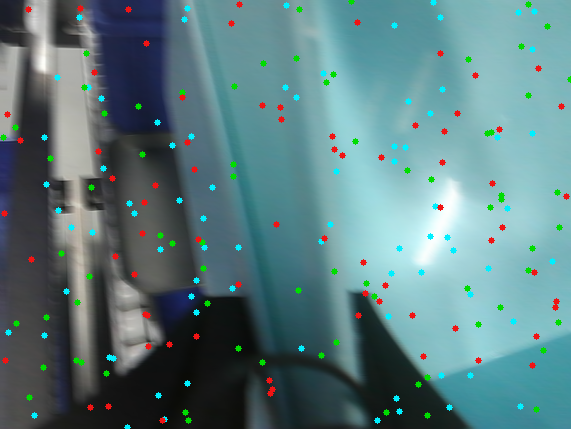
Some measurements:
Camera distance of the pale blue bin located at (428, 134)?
Approximately 223mm
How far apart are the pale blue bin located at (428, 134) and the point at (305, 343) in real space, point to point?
Approximately 162mm
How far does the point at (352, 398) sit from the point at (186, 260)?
Approximately 428mm
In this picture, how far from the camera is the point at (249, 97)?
Approximately 104mm
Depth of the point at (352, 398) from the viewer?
Approximately 81mm
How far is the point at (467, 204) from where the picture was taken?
Approximately 226mm
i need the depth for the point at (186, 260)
Approximately 492mm
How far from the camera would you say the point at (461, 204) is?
Approximately 226mm
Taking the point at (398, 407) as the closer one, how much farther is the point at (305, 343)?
Approximately 22mm
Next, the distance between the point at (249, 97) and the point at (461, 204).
Approximately 161mm
